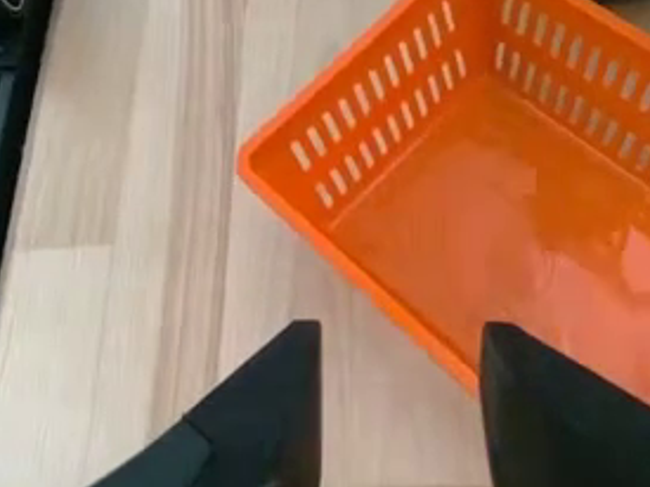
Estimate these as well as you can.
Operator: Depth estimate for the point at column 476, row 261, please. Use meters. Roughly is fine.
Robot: 0.27 m
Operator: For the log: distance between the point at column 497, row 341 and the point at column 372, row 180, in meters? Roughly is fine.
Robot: 0.19 m
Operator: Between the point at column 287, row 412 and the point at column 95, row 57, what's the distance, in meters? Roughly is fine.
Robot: 0.29 m
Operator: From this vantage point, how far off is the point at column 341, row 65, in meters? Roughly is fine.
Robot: 0.24 m
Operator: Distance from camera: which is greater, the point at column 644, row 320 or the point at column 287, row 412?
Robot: the point at column 644, row 320
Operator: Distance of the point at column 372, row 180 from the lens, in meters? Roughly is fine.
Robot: 0.28 m
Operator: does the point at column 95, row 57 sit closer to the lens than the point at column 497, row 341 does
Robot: no
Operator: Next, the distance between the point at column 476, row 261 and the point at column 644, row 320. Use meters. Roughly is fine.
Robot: 0.06 m
